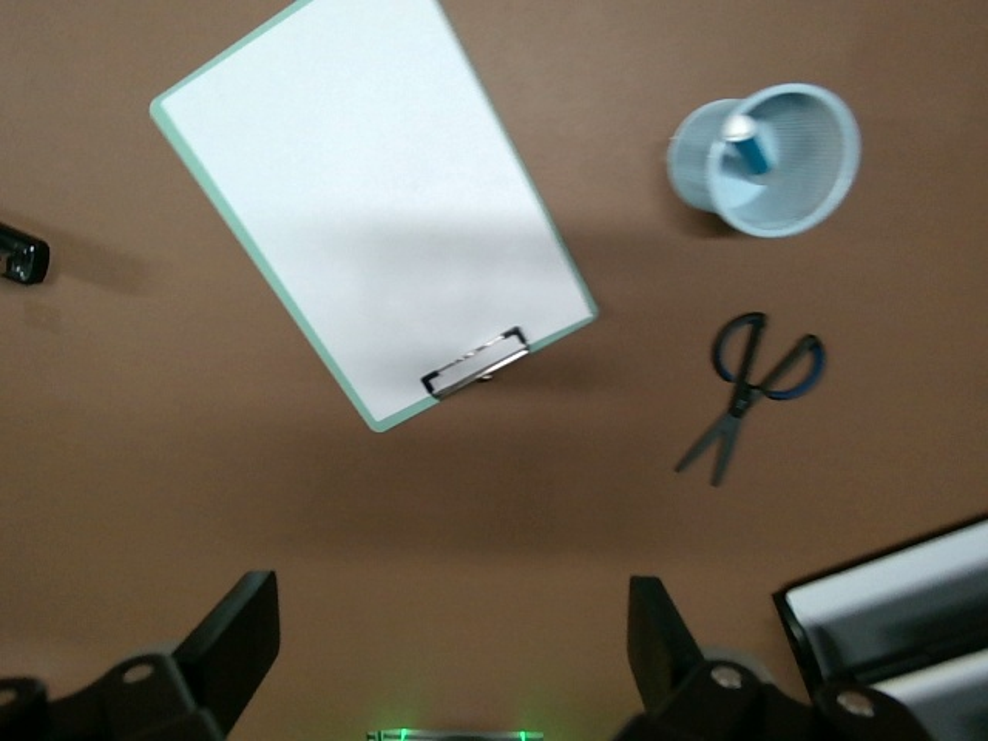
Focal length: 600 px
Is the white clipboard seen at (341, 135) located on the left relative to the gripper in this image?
yes

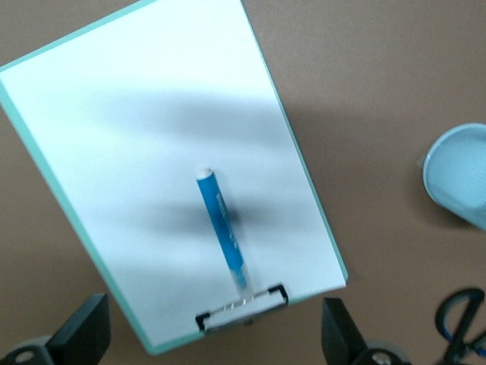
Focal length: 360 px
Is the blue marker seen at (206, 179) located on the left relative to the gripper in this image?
yes

